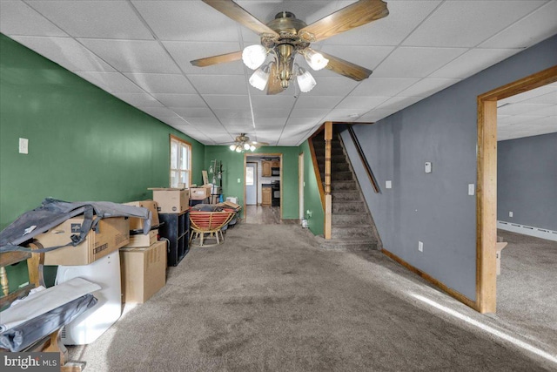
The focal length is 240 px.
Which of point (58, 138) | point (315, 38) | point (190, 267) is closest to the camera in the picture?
point (315, 38)

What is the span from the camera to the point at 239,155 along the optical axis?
24.6 ft

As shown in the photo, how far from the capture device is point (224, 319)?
2139mm

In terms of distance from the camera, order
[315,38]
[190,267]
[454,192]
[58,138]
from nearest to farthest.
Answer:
[315,38] < [58,138] < [454,192] < [190,267]

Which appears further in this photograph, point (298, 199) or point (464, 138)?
point (298, 199)

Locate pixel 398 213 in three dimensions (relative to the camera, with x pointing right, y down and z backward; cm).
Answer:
(191, 43, -377)

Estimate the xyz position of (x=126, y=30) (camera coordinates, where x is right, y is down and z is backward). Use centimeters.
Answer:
(-107, -110, -167)

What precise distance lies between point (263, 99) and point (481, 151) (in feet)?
8.01

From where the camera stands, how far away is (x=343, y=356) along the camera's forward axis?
5.56ft

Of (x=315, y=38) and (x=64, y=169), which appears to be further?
(x=64, y=169)

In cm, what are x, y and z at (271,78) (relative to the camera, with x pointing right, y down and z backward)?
(-6, -82, -181)

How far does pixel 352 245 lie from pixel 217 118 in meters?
3.30

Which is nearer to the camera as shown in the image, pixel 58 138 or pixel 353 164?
pixel 58 138

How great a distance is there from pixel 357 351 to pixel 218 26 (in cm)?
253

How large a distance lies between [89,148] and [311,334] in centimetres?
291

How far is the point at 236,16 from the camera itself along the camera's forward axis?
3.74ft

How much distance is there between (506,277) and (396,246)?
1323 mm

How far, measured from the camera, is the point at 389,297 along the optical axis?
255 centimetres

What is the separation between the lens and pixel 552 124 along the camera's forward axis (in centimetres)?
439

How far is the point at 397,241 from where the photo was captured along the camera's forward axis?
376 cm

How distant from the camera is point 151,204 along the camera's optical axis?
3273 mm

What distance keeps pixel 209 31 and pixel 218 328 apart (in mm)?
2331

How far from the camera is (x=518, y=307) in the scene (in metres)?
2.39
